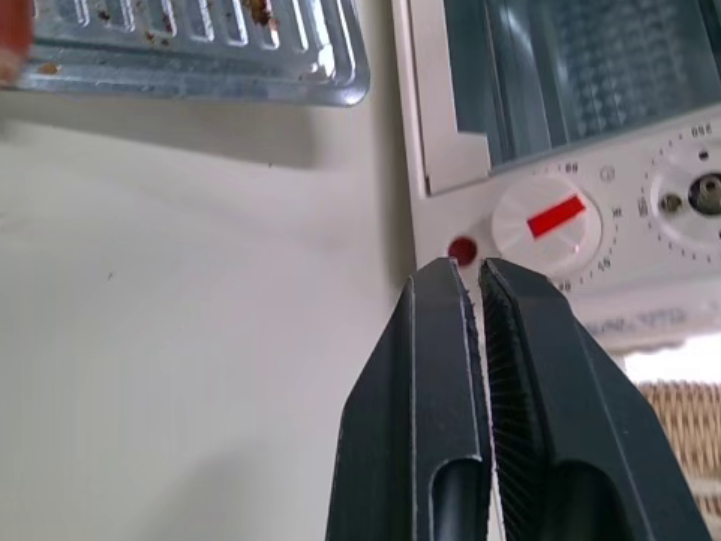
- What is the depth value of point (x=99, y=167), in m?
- 0.163 metres
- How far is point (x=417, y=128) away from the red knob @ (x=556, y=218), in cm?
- 7.8 centimetres
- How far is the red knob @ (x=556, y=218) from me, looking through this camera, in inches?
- 8.6 inches
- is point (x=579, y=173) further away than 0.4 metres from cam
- no
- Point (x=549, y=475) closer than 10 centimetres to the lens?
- yes
